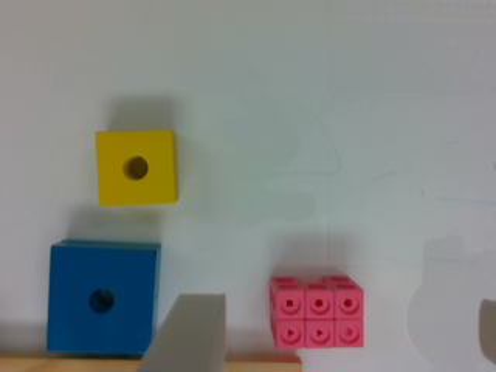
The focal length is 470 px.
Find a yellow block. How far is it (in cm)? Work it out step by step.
Position in the image: (135, 158)
Edges: (98, 169), (176, 165)
Apparent size = sqrt((176 - 98)^2 + (169 - 165)^2) = 78 px
Actual size: about 5.1 cm
Depth = focal length * actual size / apparent size = 470 * 5.1 / 78 = 30.7 cm
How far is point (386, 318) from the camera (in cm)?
36.0
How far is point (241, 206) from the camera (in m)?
0.351
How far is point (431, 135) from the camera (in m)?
0.358
